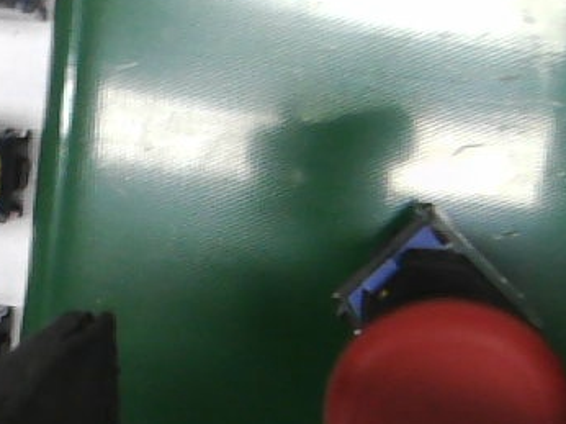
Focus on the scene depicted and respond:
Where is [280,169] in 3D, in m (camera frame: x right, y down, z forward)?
(-0.001, -0.010, 0.195)

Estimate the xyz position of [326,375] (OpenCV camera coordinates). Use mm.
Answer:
(11, 40, 198)

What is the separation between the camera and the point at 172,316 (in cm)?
20.0

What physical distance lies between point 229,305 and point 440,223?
0.056 metres

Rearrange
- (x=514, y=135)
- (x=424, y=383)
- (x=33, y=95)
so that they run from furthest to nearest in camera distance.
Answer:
(x=33, y=95)
(x=514, y=135)
(x=424, y=383)

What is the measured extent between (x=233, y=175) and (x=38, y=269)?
5.3 cm

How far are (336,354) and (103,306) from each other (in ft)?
0.190

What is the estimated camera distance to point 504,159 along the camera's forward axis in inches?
7.47

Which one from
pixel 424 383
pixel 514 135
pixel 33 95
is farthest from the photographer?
pixel 33 95

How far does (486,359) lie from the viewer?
119 millimetres

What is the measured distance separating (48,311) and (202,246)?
0.041 metres

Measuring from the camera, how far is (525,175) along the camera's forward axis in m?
0.190

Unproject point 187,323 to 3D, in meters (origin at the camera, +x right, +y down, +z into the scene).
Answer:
(-0.023, 0.027, 0.200)

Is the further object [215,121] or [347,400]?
[215,121]

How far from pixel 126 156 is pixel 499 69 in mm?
92

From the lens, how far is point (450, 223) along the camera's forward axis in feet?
0.617

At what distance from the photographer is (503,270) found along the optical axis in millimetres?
192

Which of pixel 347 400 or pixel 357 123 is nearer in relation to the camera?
pixel 347 400

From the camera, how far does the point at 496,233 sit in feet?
0.629

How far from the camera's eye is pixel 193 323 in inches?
7.86

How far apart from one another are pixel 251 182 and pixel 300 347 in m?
0.042

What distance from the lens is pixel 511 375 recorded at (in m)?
0.118

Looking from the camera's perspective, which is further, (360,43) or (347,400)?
(360,43)
